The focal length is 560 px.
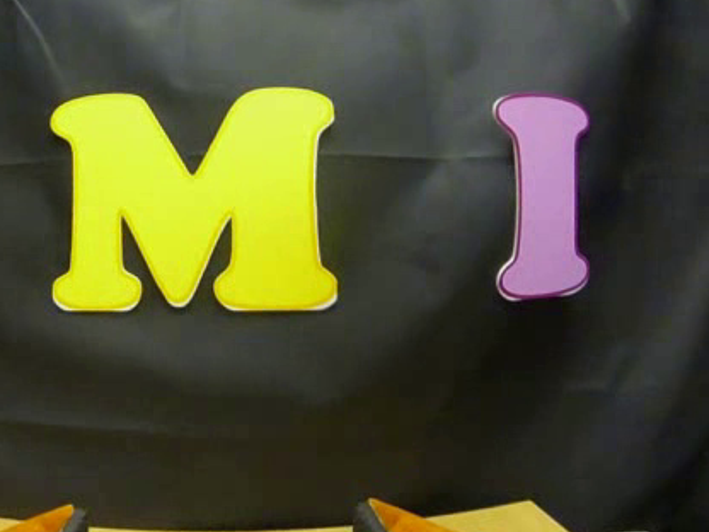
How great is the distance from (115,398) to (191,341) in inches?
4.72

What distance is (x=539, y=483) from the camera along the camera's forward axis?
2.272ft

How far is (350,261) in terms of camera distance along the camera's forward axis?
0.62m

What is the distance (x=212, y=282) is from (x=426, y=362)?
0.28 metres

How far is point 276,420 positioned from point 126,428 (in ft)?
0.58

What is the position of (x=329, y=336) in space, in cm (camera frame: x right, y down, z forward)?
(-2.7, 9.1, 61.0)

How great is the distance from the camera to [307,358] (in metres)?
0.60

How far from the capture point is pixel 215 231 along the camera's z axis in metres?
0.58

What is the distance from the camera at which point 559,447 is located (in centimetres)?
69.5

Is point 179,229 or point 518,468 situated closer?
point 179,229

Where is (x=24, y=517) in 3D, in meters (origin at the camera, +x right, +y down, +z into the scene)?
(-0.410, 0.379, 0.535)

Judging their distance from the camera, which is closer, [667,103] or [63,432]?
[63,432]

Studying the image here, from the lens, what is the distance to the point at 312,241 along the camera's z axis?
609mm

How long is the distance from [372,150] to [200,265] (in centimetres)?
25.2

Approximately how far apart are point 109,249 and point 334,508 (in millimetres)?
459

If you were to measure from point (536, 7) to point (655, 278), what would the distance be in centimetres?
47.2

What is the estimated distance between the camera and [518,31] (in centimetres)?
67.9

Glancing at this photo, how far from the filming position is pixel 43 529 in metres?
0.10

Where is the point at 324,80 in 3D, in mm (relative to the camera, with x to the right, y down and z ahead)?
(-27, -251, 615)

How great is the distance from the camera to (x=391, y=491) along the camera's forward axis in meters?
0.64
